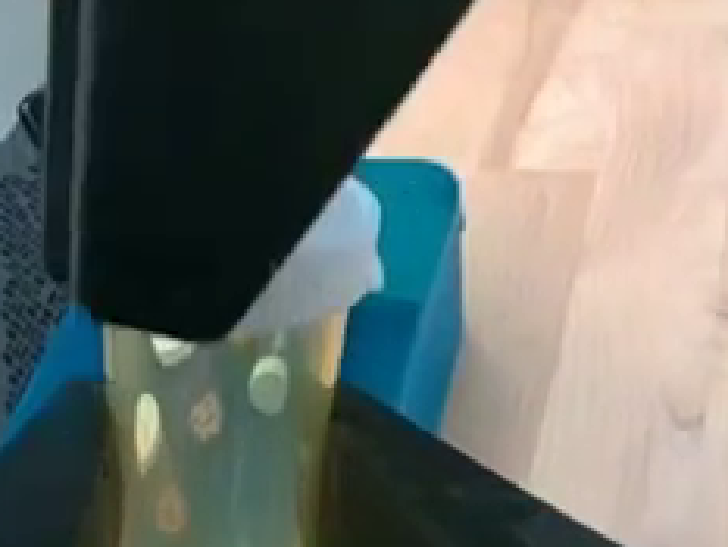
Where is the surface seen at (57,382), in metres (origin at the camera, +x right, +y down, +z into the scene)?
(-0.105, 0.038, 0.337)

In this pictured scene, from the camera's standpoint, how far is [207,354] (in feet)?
0.29

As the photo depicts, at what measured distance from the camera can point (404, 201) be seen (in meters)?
0.37

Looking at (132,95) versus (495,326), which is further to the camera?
(495,326)

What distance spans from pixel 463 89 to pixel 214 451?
0.41 meters

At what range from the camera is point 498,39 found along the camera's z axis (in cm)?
50.3

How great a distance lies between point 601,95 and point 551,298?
0.366 ft

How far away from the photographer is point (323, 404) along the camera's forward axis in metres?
0.10

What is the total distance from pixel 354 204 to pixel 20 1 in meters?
2.54

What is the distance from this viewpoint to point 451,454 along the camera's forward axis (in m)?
0.09

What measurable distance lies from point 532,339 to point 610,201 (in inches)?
2.79

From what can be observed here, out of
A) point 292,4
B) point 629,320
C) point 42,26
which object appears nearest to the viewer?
point 292,4

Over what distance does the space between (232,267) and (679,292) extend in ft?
1.11

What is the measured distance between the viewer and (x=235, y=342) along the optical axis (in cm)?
8.7

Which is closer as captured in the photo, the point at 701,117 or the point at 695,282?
the point at 695,282

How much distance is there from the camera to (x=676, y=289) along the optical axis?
1.273ft

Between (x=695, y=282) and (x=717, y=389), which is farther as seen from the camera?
(x=695, y=282)

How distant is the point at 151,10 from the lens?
61mm

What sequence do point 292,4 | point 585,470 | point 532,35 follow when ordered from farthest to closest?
point 532,35 > point 585,470 > point 292,4

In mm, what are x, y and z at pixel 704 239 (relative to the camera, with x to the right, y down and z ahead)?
(117, -13, 399)

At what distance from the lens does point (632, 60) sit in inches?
18.56

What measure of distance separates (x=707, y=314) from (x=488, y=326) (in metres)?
0.07

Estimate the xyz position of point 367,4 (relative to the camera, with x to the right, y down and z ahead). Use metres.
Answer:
(0.000, -0.017, 0.064)
